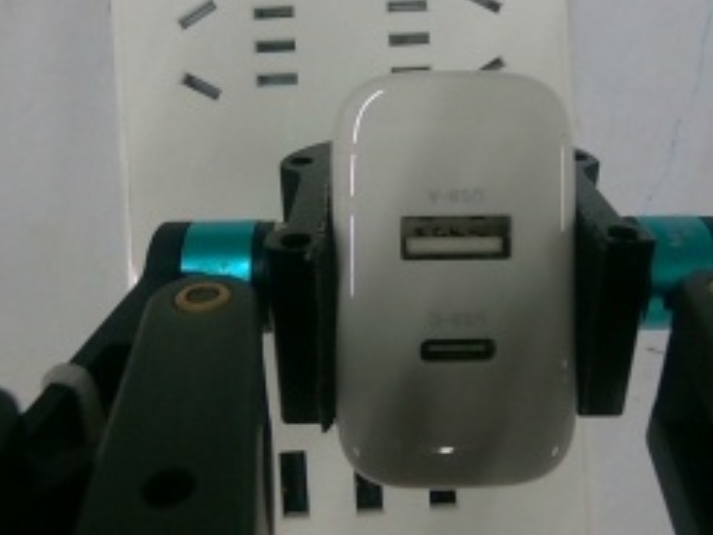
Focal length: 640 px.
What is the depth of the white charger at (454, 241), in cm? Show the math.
True size ≈ 5.8 cm
Endpoints: (454, 74), (454, 486)
Size in pixels = 486 − 74 = 412 px
Distance from the camera = focal length × true size ÷ size in pixels = 640 × 5.8 ÷ 412 = 9.0 cm
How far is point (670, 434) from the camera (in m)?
0.076
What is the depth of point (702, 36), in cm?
15.1
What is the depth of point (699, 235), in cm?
9.0
